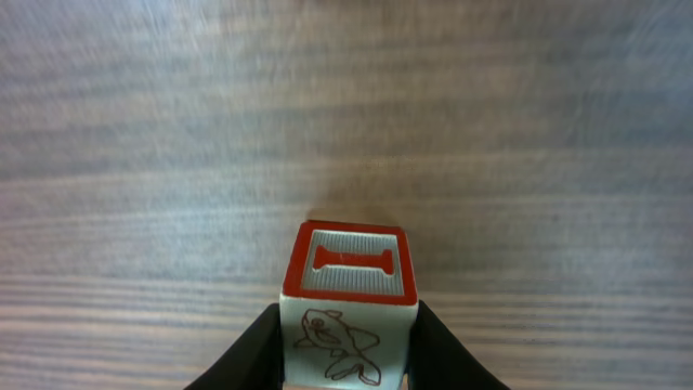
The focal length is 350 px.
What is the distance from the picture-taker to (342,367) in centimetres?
8.4

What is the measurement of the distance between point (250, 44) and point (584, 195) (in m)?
0.09

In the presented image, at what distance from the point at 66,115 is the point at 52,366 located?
0.390ft

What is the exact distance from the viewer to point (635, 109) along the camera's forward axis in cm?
7.8

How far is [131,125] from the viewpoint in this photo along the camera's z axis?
0.295 ft

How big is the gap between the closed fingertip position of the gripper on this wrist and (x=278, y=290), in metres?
0.03

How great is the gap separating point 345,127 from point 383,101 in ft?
0.04

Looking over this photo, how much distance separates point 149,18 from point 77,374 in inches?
5.95

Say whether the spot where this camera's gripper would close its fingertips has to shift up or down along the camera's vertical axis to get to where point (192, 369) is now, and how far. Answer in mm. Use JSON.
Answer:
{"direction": "down", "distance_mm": 35}

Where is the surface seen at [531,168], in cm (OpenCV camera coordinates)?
(4.5, -0.7, 8.6)

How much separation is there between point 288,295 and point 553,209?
71 millimetres

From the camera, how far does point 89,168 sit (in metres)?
0.10

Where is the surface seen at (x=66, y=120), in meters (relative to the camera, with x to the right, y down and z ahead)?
(-0.073, -0.020, 0.091)

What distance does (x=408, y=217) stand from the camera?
96mm

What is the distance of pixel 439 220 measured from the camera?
96mm

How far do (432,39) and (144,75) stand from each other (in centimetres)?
6.7

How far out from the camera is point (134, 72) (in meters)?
0.08

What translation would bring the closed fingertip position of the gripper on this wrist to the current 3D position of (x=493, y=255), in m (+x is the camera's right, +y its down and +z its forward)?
(0.042, -0.017, 0.004)

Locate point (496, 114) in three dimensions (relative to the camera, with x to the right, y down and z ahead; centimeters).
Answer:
(3.4, -1.9, 8.1)

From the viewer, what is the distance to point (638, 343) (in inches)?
4.37

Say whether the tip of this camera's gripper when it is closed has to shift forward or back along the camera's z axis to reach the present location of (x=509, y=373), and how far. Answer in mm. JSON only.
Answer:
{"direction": "forward", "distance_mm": 27}

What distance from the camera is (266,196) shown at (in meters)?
0.10

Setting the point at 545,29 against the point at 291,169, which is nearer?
the point at 545,29

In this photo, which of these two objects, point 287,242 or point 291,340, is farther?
point 287,242
